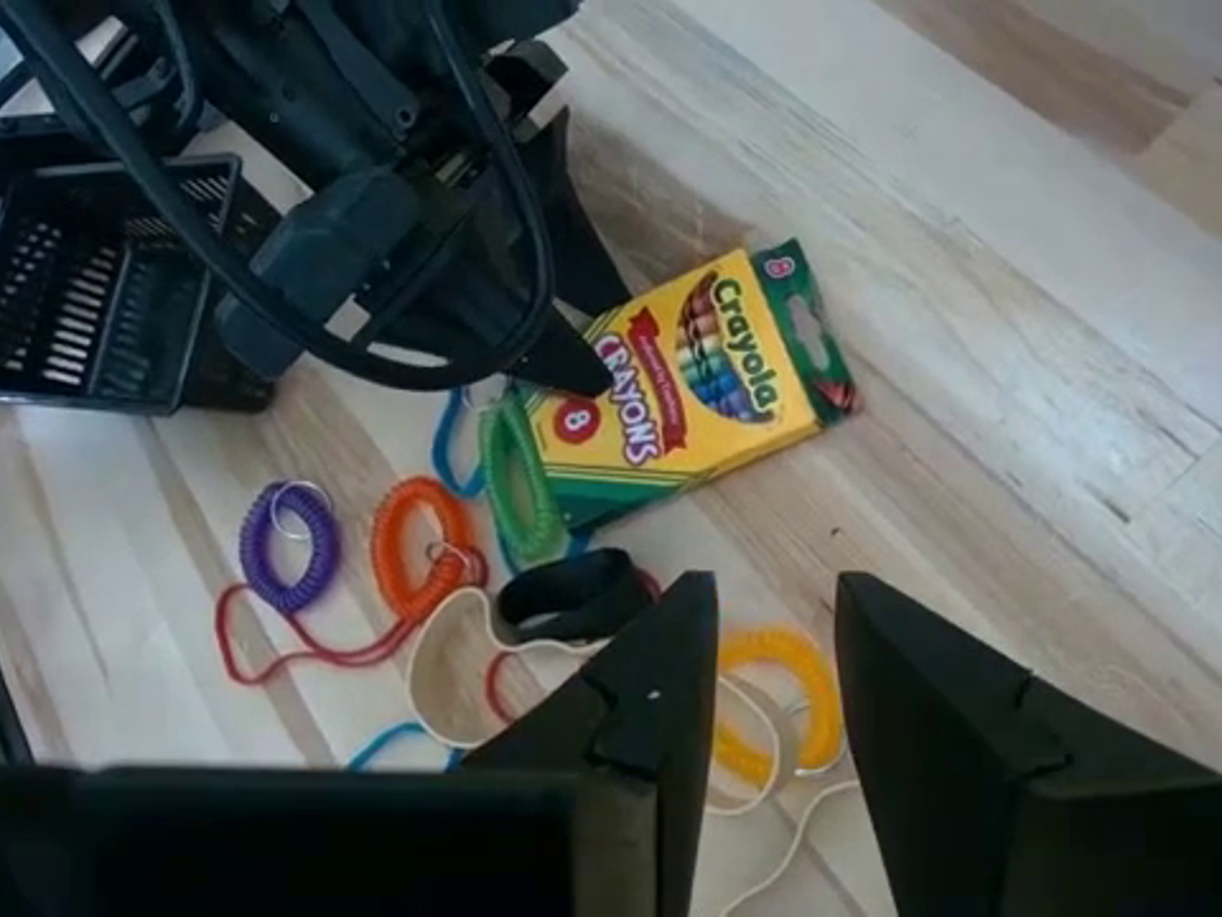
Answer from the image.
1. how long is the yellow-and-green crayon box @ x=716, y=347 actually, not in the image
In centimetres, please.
10.9
